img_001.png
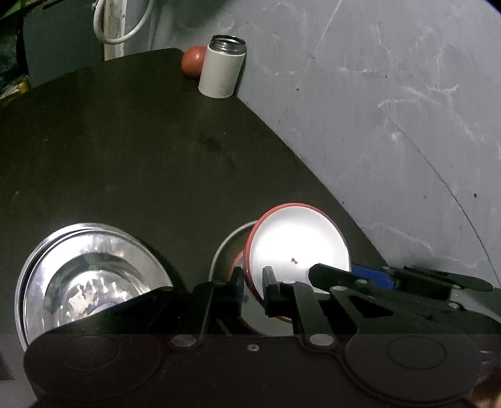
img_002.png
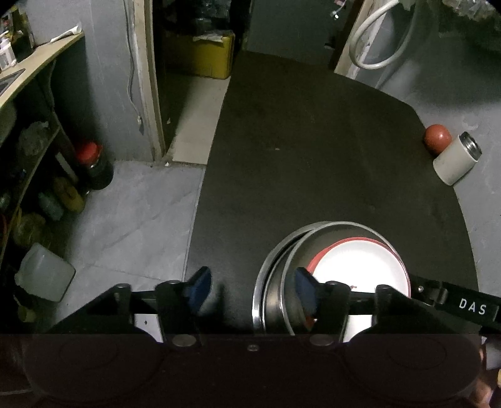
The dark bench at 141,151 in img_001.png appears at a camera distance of 10.8 inches.
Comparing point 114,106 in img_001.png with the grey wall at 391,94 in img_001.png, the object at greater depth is point 114,106 in img_001.png.
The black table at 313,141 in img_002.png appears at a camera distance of 12.7 inches.
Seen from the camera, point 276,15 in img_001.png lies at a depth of 9.8 inches.
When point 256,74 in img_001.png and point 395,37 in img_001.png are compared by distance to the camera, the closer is point 395,37 in img_001.png.
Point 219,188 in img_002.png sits 10.3 inches from the camera.
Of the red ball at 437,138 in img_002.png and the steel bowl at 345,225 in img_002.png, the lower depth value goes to the steel bowl.
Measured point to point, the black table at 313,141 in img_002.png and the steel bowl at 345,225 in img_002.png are 6.9 inches apart.
